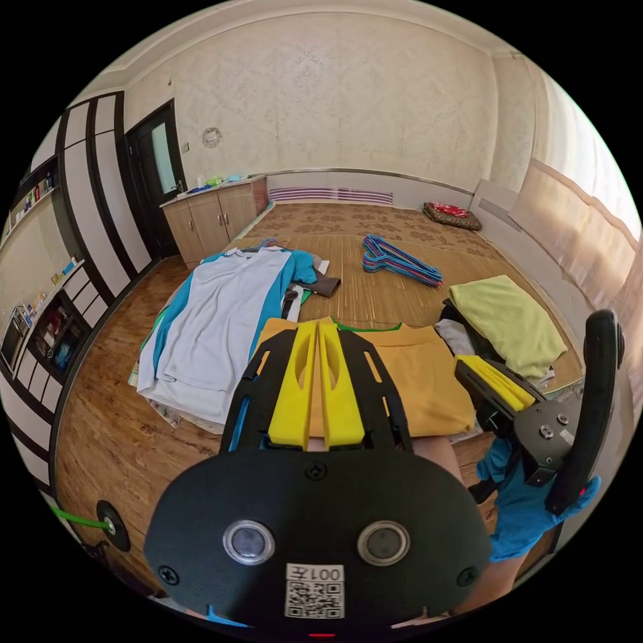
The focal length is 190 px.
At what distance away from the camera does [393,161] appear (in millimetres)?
1353

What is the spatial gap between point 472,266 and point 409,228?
1.884ft

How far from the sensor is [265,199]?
160.9cm

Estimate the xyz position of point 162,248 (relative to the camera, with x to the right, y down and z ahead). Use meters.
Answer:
(-2.482, -1.170, 2.095)

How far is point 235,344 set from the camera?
48.1cm

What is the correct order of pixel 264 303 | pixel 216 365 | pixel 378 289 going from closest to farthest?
pixel 216 365, pixel 264 303, pixel 378 289

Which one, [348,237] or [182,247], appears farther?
[182,247]

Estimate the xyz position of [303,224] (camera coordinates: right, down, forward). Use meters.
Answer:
(-0.143, -0.717, 1.236)

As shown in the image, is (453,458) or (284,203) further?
(284,203)

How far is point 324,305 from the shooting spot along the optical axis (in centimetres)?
63.2

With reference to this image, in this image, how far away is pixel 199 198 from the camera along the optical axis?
1303 millimetres

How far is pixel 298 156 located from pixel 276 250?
55.79 inches

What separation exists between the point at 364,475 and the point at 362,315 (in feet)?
1.865

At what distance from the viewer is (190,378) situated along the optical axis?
1.404 ft

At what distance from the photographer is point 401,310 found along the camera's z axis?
0.618m

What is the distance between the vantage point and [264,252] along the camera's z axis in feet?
2.581

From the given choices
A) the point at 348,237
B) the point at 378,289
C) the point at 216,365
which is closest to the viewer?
the point at 216,365

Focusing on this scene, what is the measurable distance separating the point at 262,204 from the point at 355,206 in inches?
36.13

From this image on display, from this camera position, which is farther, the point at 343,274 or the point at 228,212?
the point at 228,212

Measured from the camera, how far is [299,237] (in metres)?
1.060

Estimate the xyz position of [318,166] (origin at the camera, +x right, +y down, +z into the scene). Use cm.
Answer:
(-5.0, -154.4, 145.2)

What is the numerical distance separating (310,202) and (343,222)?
708 mm

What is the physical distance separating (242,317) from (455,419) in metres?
0.623
